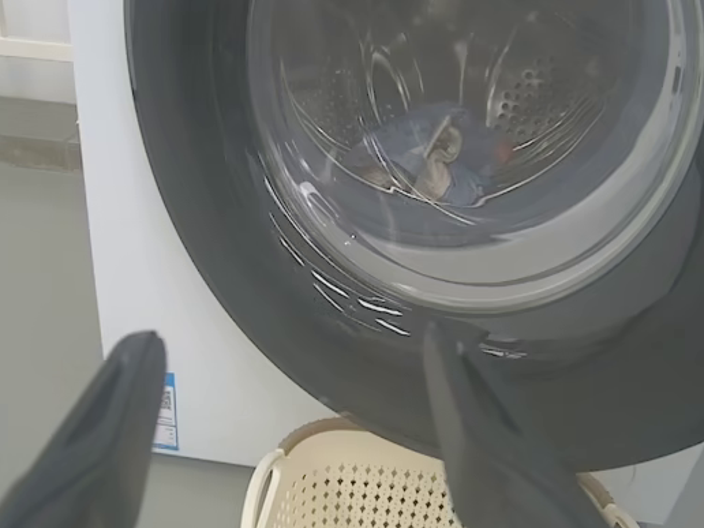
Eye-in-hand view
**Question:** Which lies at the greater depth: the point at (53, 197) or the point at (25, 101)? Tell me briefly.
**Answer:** The point at (25, 101), it's more distant.

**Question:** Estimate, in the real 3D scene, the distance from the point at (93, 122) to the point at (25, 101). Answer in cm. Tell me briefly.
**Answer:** Best guess: 121 cm.

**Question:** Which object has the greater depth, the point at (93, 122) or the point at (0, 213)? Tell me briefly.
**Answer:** I think the point at (0, 213).

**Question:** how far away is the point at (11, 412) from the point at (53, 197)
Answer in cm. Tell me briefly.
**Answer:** Somewhere around 67 cm.

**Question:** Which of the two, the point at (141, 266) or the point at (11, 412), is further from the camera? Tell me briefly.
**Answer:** It's the point at (11, 412).

